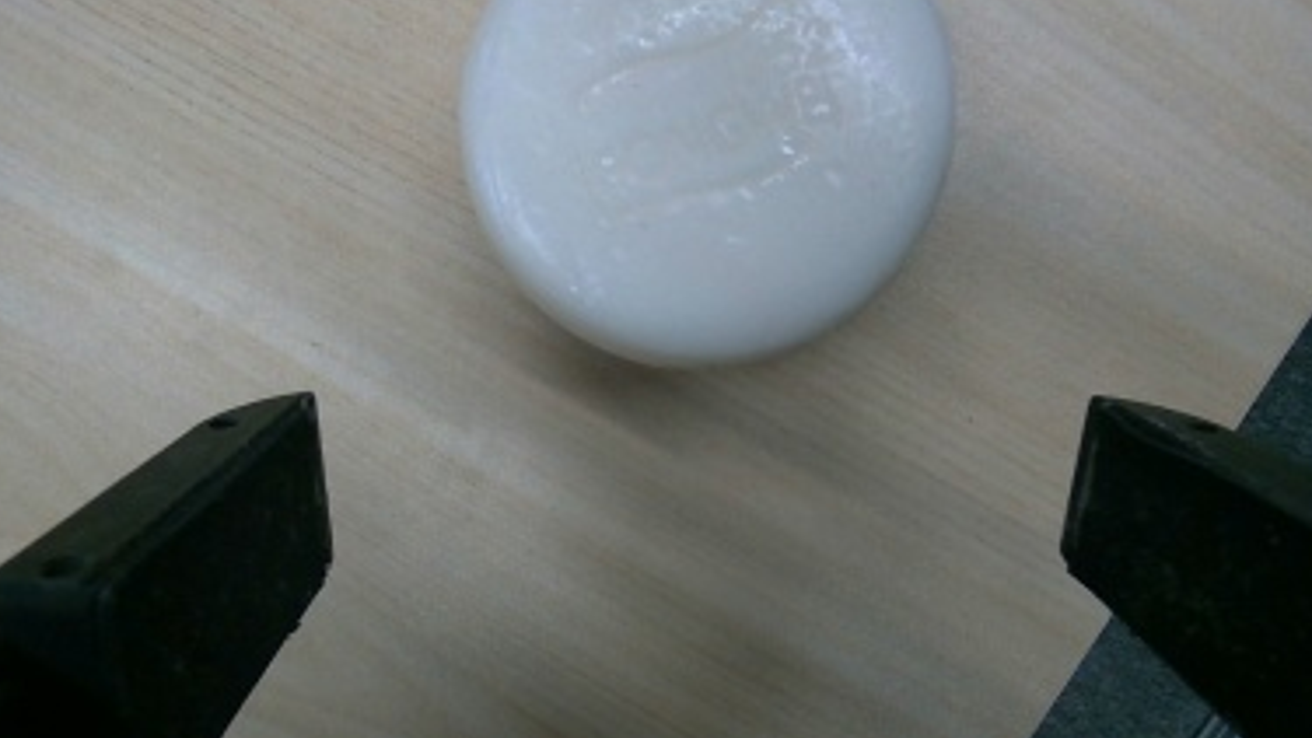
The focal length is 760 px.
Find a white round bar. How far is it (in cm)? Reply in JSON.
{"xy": [708, 145], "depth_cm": 9.5}
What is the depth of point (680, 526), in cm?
14.2
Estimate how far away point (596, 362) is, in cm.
13.9
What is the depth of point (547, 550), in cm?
14.4
